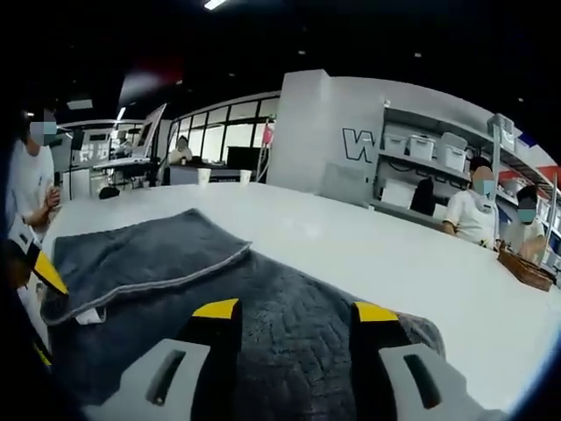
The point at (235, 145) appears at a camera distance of 158.1 inches.
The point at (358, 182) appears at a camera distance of 72.4 inches.
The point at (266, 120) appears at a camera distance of 133.2 inches.
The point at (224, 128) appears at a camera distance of 162.4 inches.
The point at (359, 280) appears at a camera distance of 10.2 inches.
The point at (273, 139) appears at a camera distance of 107.4 inches.
